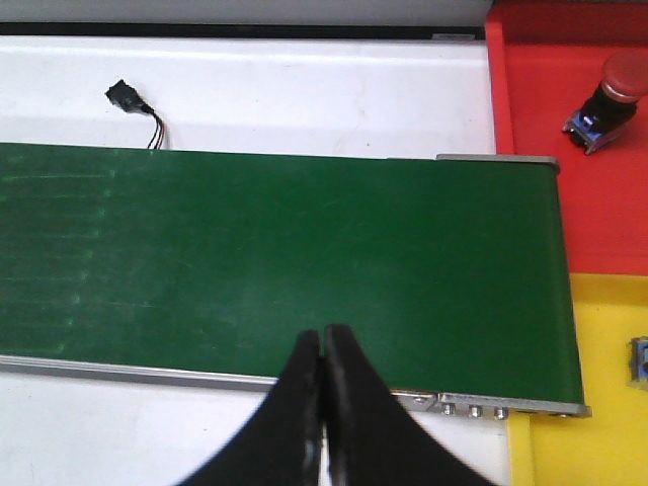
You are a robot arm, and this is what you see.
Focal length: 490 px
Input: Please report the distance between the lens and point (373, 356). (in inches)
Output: About 11.0 in from the camera.
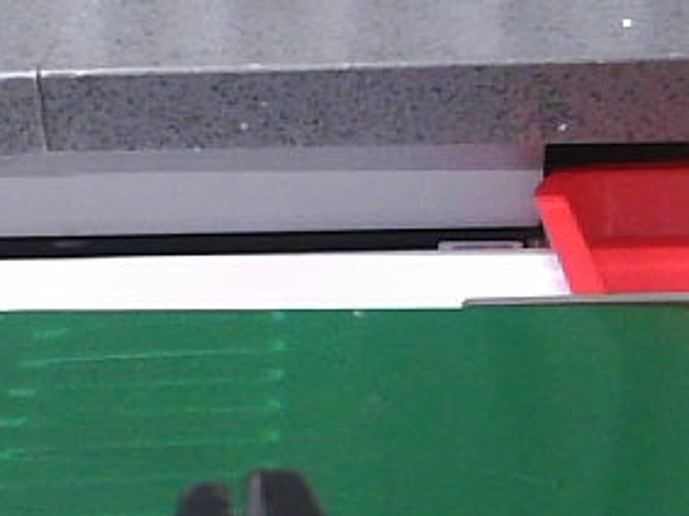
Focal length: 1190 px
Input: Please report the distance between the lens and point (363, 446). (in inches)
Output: About 12.4 in from the camera.
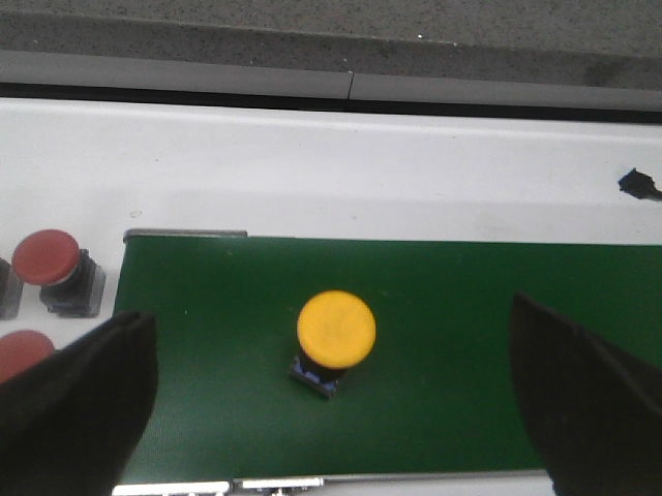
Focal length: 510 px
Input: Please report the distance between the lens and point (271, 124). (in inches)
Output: About 18.7 in from the camera.
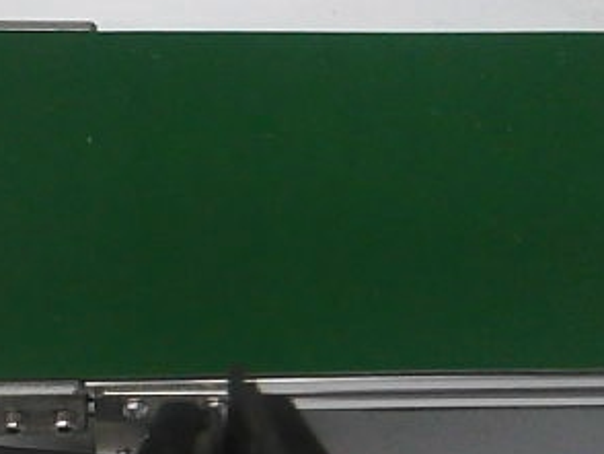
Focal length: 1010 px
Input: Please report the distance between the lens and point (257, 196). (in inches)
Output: About 13.8 in from the camera.
